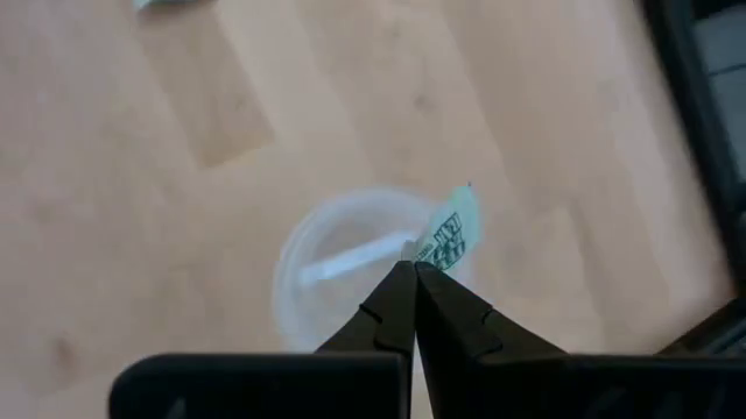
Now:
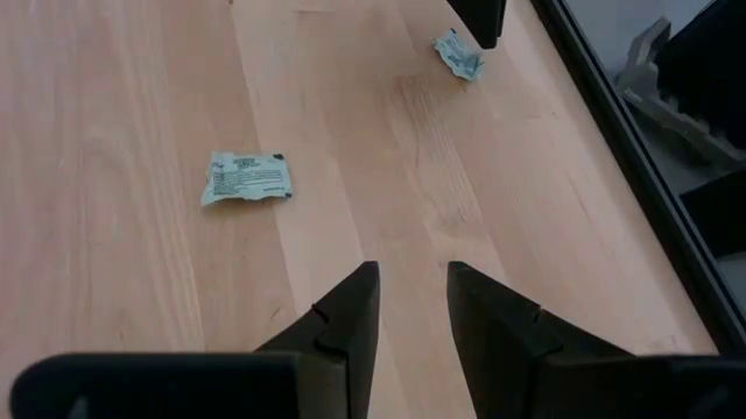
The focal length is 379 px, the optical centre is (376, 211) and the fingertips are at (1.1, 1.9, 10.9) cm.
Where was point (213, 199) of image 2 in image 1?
[146, 1]
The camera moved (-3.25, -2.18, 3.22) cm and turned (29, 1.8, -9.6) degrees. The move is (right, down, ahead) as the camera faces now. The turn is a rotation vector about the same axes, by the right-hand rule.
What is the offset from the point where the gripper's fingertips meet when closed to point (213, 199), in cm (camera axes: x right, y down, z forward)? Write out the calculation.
In image 1: (146, 1)
Lens distortion: small
With the camera's turn undone = (146, 1) rotated by (-29, -1.8, 9.6) degrees = (183, 178)
Shift in x = 183 - 213 = -30 px
Pixels from centre = 183 - 376 = -193 px
Depth = (focal length * move right - pixels from centre * move ahead) / shift = (379 * (-3.25) - (-193) * 3.22) / (-30) = (-1231.75 - (-621.46)) / (-30) = -610.29 / (-30) = 20.3 cm
Right of the camera = (x - centre x) * depth / focal length = (213 - 376) * 20.3 / 379 = -8.7 cm
Down from the camera = (y - centre y) * depth / focal length = (199 - 211) * 20.3 / 379 = -0.6 cm
From the fingertips = (right, down, depth) - fingertips = (-8.7, -0.6, 20.3) - (1.1, 1.9, 10.9) = (-9.8, -2.5, 9.4) cm
Would closing now pinch that exact spot? no
